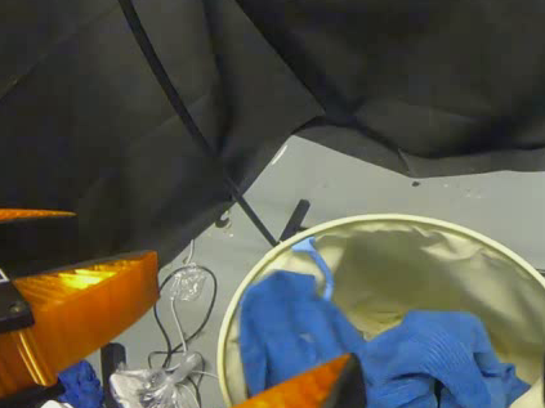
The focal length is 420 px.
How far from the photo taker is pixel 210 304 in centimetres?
108.6

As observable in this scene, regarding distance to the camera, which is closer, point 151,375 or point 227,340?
point 227,340

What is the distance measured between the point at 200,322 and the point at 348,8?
0.941 metres

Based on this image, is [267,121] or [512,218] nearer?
[512,218]

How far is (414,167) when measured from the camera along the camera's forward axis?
3.478 feet

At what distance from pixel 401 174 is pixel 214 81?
580mm

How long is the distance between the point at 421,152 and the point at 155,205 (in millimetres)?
757

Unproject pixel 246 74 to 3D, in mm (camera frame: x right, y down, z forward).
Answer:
(-91, -387, 1081)

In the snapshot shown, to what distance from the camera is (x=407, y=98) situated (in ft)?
3.119

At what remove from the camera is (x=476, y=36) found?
0.732m

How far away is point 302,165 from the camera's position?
4.022 feet

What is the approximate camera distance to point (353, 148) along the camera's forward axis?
1.139 m

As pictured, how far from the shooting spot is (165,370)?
3.252 feet

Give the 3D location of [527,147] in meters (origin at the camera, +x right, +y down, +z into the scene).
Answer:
(0.667, -0.171, 0.928)

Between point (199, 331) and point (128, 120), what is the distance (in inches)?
24.02

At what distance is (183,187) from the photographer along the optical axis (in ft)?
3.762

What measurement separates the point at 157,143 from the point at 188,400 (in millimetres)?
717

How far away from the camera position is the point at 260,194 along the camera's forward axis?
123.8 centimetres

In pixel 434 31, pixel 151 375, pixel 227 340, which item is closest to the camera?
pixel 227 340

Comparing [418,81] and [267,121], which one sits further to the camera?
[267,121]

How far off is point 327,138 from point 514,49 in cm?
60.8

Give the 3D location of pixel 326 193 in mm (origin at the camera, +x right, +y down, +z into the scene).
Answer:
(150, -32, 1136)

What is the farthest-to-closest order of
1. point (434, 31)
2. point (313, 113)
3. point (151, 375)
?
point (313, 113) → point (151, 375) → point (434, 31)
